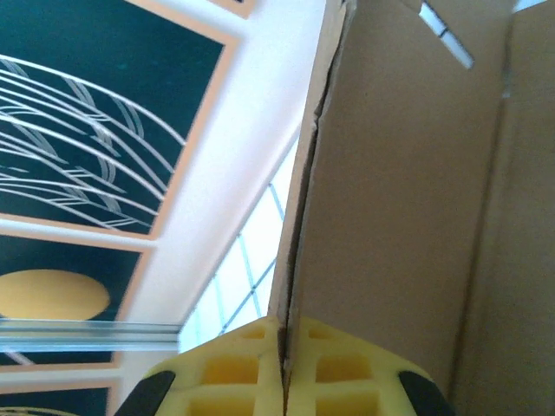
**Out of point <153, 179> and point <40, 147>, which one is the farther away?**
point <153, 179>

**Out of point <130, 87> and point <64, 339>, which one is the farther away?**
point <64, 339>

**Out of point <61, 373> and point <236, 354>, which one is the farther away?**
point <61, 373>

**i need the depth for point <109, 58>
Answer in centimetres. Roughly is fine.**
about 34 cm

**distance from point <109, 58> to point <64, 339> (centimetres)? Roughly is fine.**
about 53 cm

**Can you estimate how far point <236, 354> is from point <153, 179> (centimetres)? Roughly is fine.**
about 42 cm

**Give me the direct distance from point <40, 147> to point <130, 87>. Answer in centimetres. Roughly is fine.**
about 13 cm

